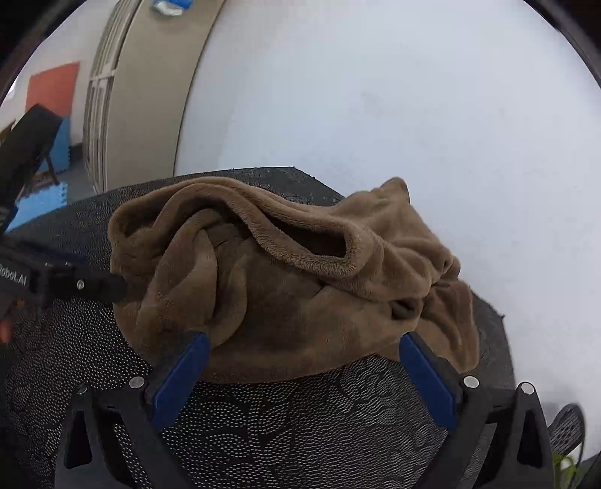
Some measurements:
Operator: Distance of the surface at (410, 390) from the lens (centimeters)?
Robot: Approx. 19.7 centimeters.
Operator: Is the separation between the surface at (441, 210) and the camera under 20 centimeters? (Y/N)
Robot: N.
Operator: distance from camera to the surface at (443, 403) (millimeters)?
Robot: Approx. 61 millimeters.
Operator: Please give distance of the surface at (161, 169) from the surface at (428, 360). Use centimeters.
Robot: Approx. 130.4 centimeters.
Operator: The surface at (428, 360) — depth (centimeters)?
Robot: Approx. 8.1 centimeters.
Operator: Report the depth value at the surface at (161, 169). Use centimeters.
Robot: Approx. 97.0 centimeters.
